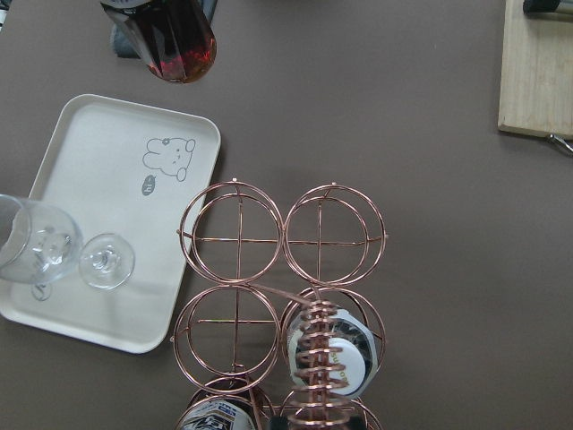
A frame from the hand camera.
d(pixel (443,73), pixel (567,37)) (cm) ... 16.4
d(pixel (369,255), pixel (278,93)) (cm) ... 25.1
d(pixel (115,288), pixel (19,139)) (cm) ... 27.0
camera depth of pixel (369,255) (cm) ... 52.6
depth at pixel (567,37) (cm) ... 53.6
